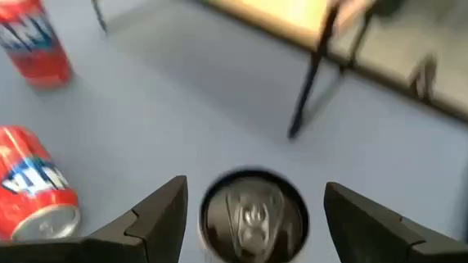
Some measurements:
wrist-cam end effector alignment to the can seen at (28, 200) ... 0.185 m left, 0.061 m down.
forward distance from the jaw tips along the tool axis to the can seen at (28, 200) ... 0.095 m.
